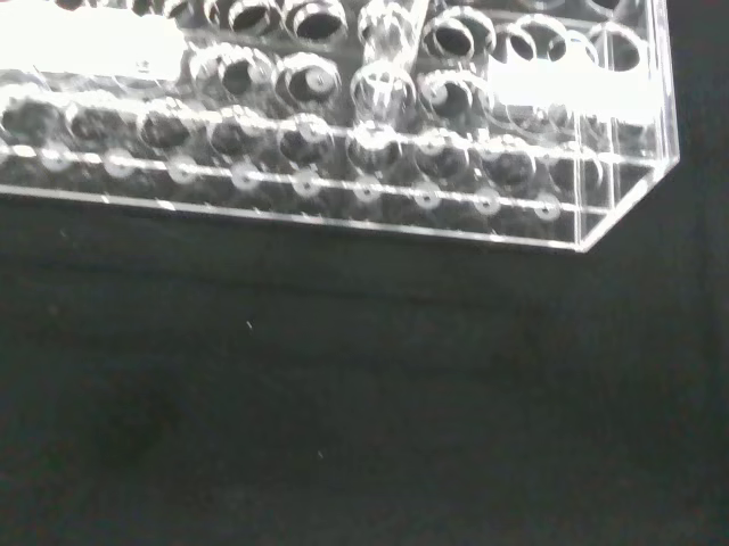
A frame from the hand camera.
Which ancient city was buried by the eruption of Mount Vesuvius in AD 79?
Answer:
Pompeii
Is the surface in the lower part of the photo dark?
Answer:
Yes, it is
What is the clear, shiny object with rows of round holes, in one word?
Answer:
Rack
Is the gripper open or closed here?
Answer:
No gripper is visible
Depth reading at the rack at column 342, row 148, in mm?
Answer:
244
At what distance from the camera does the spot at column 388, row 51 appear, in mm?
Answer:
224
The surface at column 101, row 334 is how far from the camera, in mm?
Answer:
249
